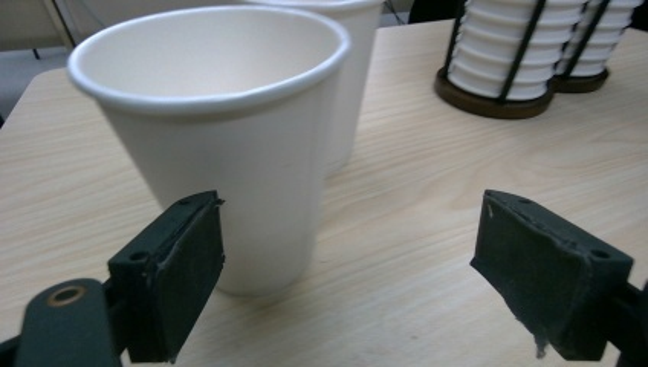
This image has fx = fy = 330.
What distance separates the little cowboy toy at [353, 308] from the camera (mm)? No little cowboy toy in view, so I can't say.
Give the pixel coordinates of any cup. [222, 146]
